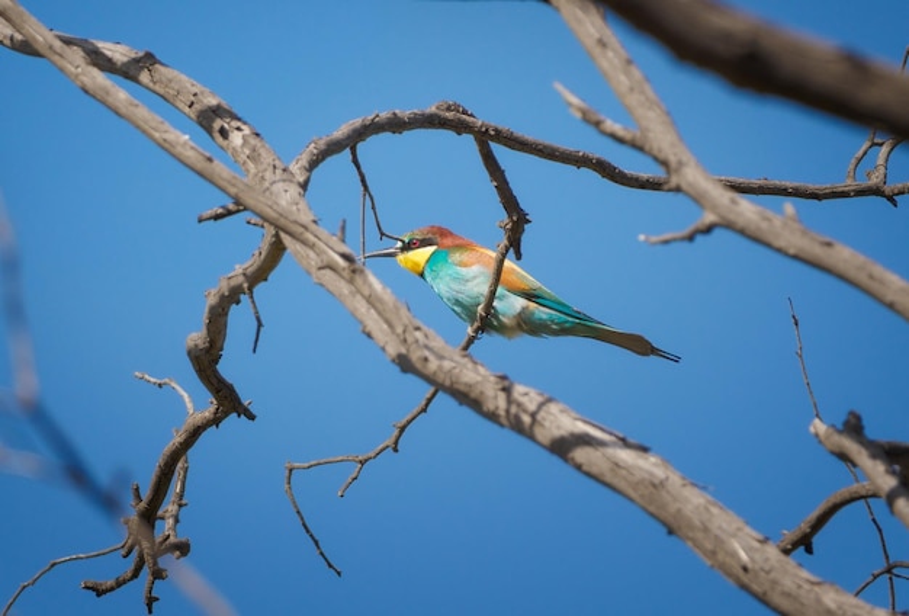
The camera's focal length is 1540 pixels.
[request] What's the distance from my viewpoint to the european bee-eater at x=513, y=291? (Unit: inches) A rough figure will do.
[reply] Roughly 49 in.
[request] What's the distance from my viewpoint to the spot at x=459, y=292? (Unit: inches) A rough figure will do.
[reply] Roughly 49 in.
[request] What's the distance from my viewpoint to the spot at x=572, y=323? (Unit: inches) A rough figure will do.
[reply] Roughly 48 in.
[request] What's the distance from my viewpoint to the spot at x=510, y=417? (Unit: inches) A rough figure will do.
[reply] Roughly 28 in.
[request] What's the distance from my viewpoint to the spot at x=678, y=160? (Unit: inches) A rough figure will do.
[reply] Roughly 26 in.
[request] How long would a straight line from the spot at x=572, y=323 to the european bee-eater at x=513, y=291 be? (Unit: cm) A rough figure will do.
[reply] Roughly 6 cm.
